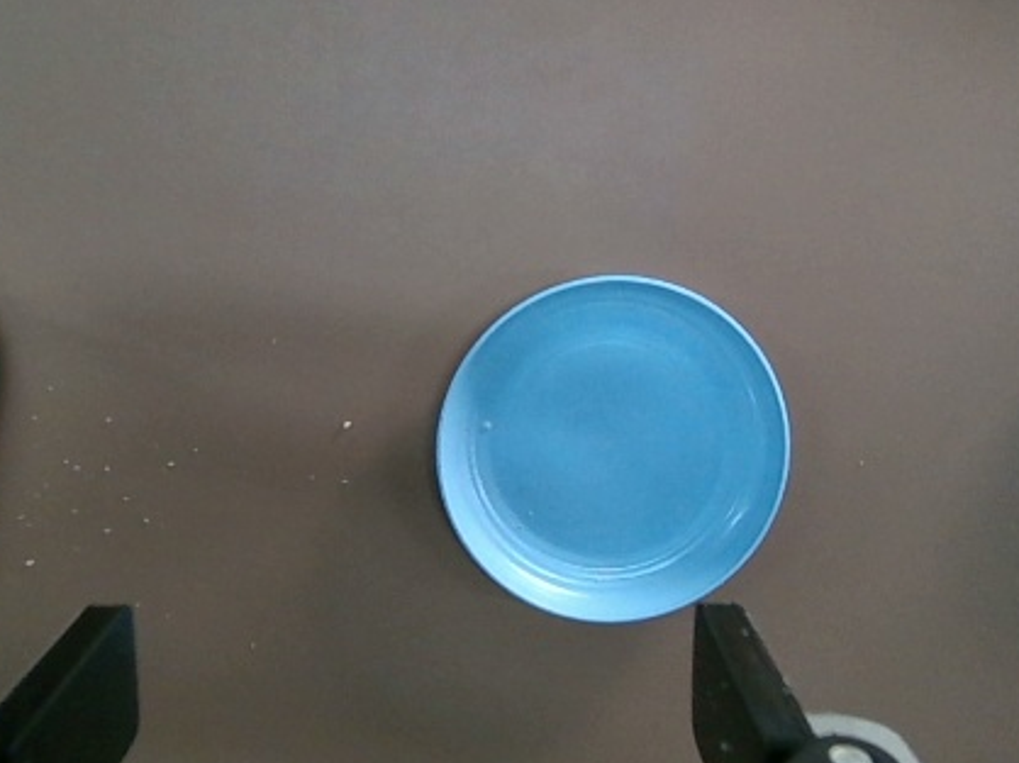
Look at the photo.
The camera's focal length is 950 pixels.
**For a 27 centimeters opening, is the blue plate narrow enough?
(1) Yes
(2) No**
(1)

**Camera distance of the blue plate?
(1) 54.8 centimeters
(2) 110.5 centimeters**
(1)

